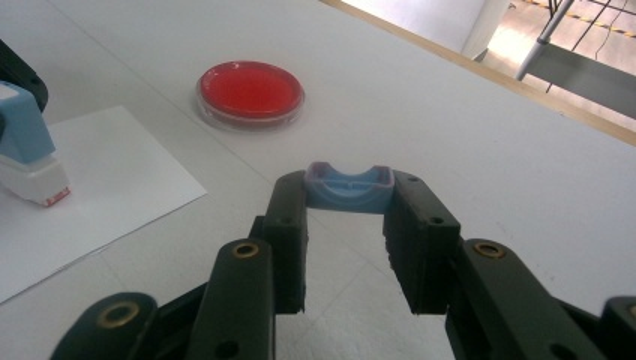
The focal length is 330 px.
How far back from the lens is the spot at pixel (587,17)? 117.4 in
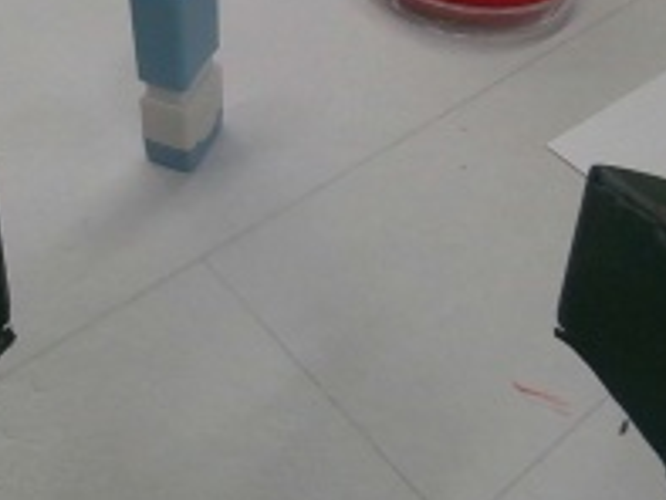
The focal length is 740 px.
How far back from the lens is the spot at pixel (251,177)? 8.3 in
